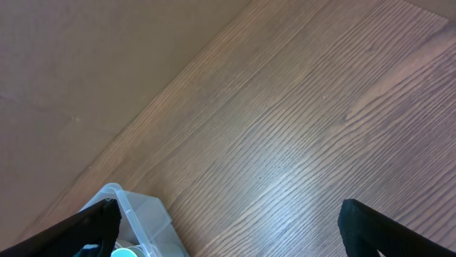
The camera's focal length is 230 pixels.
| remaining fingertip advance to the container at (146, 229) (centimeters) | 20.8 |
| vertical aim offset for the container at (146, 229), gripper frame (centimeters; use signs: + is up) | -24.5 |
| the container at (146, 229) horizontal side vs hand | left |
